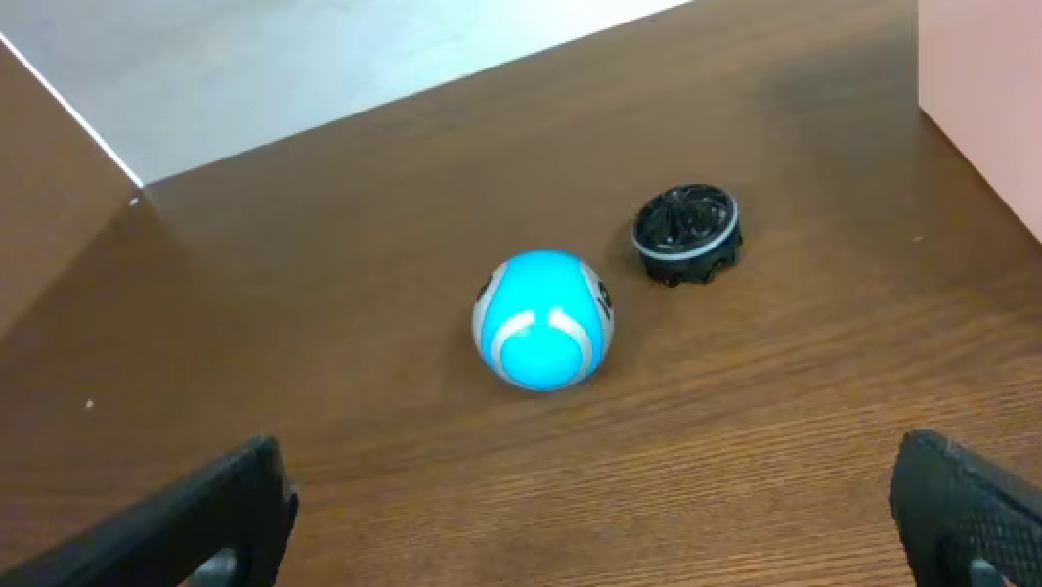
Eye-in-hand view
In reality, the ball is 5.8 centimetres wide.
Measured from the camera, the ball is 25.0 centimetres away.
